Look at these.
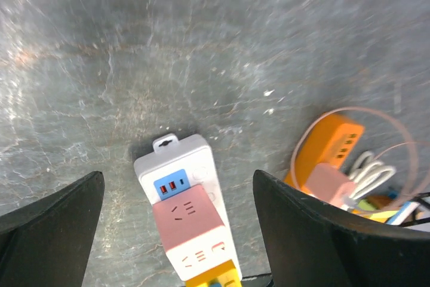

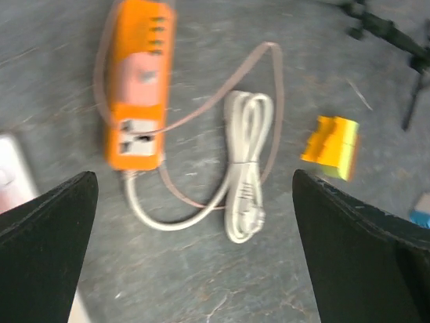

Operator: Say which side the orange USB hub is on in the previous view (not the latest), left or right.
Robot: right
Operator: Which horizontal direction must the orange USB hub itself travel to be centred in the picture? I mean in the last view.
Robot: right
